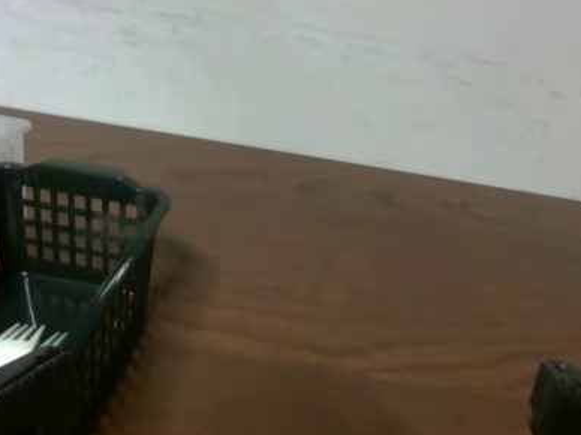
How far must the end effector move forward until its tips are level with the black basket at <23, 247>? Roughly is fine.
roughly 226 mm
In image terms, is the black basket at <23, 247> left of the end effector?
yes
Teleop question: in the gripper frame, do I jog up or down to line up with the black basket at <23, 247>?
down
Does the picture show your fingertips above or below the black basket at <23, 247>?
below
